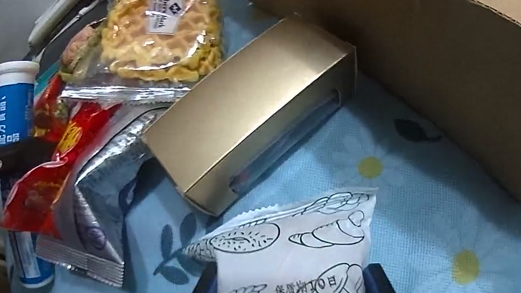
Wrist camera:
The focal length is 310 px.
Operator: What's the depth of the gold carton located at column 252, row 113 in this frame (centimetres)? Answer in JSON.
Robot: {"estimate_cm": 12.3}
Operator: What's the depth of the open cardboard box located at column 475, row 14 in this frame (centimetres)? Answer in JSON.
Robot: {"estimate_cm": 6.7}
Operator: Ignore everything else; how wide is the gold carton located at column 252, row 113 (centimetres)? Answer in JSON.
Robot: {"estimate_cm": 5.2}
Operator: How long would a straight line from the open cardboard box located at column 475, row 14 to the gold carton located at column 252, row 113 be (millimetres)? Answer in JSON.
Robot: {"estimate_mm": 92}
